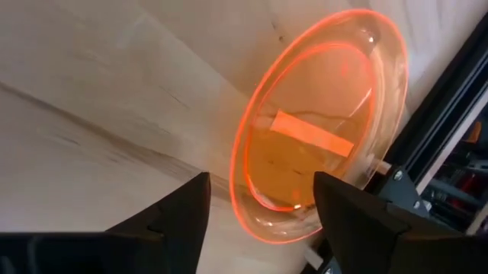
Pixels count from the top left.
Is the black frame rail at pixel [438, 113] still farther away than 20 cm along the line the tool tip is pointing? No
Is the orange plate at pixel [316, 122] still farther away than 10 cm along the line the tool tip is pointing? No
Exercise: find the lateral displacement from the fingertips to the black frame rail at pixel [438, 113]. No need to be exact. 19 cm right
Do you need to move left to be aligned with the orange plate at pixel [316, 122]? No
